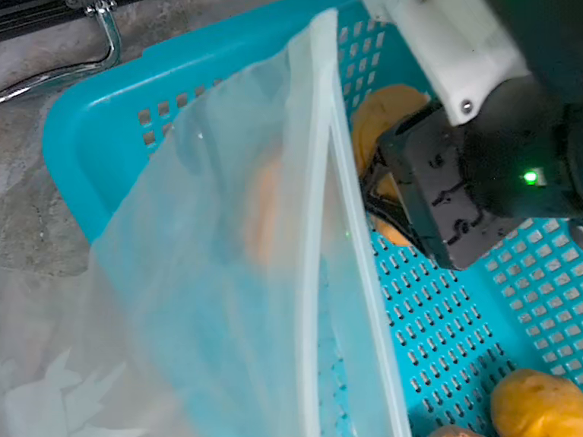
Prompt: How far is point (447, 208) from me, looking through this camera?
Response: Around 219 mm

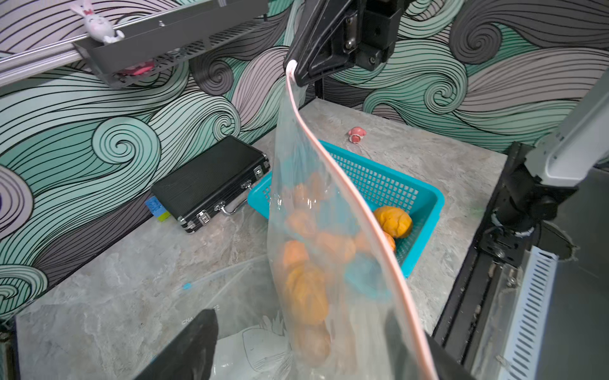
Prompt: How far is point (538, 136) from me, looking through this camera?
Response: Around 594 mm

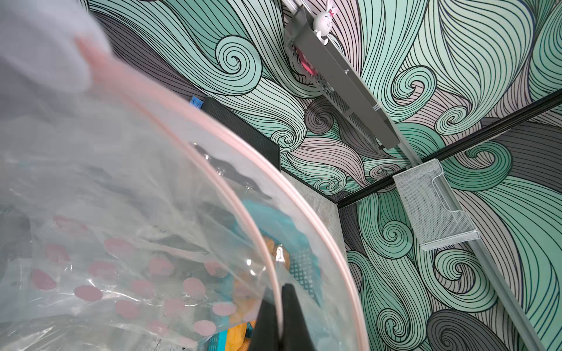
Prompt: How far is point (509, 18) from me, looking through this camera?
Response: Around 470 mm

